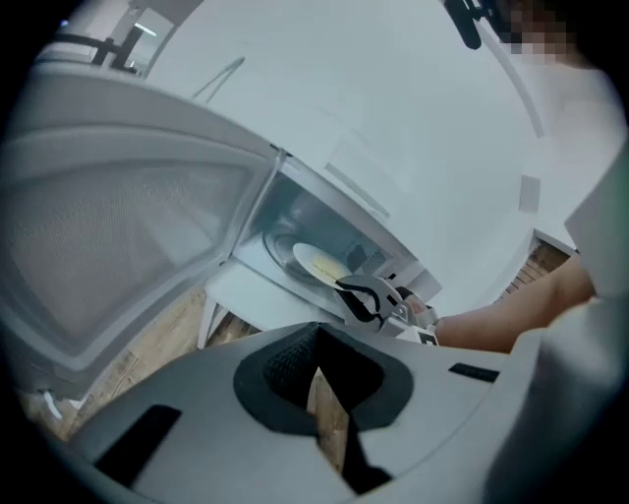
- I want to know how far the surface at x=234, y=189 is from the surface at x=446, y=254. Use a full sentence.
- A string stretched from the surface at x=234, y=189 to the surface at x=446, y=254 would measure 89.7 cm.
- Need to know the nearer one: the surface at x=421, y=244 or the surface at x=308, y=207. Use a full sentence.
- Checking the surface at x=421, y=244 against the surface at x=308, y=207, the one with less depth is the surface at x=308, y=207.
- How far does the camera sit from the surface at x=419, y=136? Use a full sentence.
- The surface at x=419, y=136 sits 41.6 cm from the camera.
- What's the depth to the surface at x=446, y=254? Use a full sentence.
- Along the camera's viewing axis, the surface at x=446, y=254 is 61.7 cm out.
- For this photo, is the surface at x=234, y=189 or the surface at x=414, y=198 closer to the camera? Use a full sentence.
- The nearer to the camera, of the surface at x=234, y=189 and the surface at x=414, y=198, is the surface at x=234, y=189.
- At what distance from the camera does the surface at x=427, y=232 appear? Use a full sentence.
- From where the picture was taken, the surface at x=427, y=232 is about 57.7 cm away.
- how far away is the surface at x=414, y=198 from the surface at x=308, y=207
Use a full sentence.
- The estimated distance from the surface at x=414, y=198 to the surface at x=308, y=207 is 42.9 cm.
